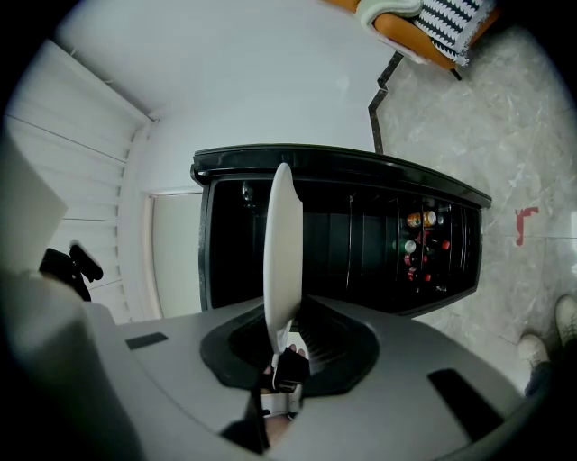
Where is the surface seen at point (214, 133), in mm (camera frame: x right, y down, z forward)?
(-722, -903, 1038)

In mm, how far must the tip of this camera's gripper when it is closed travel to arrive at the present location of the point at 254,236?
497

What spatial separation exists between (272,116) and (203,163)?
1197mm

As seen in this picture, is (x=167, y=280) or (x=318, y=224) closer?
(x=318, y=224)

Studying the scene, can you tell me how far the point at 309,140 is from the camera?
3.400 feet

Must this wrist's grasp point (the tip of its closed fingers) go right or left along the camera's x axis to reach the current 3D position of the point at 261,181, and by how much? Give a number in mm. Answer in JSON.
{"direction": "left", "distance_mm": 56}

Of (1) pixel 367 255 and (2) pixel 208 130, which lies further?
(2) pixel 208 130

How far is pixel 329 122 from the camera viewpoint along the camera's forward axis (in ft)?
3.407

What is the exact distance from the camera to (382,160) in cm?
22.7

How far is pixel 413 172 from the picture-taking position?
23.3 centimetres

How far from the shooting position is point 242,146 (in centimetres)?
23.3

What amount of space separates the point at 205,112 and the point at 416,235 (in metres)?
1.992

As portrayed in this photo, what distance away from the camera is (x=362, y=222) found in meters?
0.594

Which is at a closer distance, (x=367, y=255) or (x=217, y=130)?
(x=367, y=255)

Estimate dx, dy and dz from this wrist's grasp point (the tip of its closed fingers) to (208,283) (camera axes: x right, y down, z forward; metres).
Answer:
(-0.177, 0.069, 0.163)

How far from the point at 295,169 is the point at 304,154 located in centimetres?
3.4

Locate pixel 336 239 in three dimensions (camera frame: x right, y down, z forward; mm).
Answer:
(202, 43, 584)

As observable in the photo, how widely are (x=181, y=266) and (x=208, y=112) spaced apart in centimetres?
165.4

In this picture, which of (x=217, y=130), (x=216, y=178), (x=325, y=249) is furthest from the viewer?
(x=217, y=130)

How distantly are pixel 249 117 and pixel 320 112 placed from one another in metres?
0.665

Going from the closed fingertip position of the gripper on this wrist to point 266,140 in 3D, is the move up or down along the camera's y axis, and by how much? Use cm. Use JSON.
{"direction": "up", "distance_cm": 80.3}

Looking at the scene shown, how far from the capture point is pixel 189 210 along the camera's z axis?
1240 mm

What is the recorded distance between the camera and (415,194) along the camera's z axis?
29.3 cm

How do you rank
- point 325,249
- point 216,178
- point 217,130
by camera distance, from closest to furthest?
1. point 216,178
2. point 325,249
3. point 217,130

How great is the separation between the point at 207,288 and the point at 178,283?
1500 mm

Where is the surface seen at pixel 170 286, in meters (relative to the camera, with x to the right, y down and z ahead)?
(-1.393, 0.671, 1.222)

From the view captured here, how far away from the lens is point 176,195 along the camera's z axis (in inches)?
49.08
